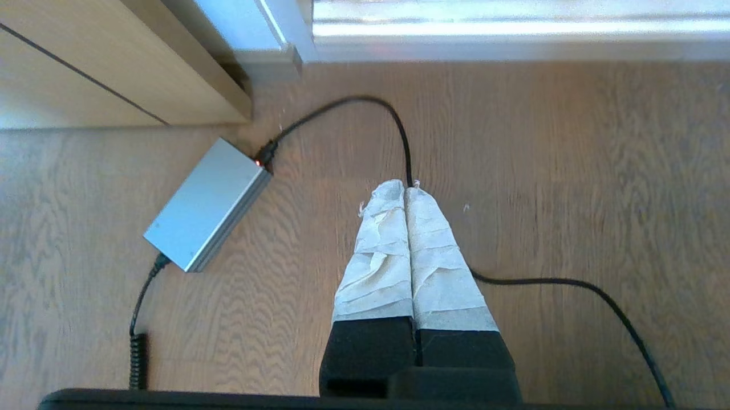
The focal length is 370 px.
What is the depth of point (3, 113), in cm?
63.3
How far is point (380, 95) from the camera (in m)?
0.692
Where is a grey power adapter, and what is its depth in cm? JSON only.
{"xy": [189, 231], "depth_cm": 62.5}
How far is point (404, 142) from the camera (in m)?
0.675
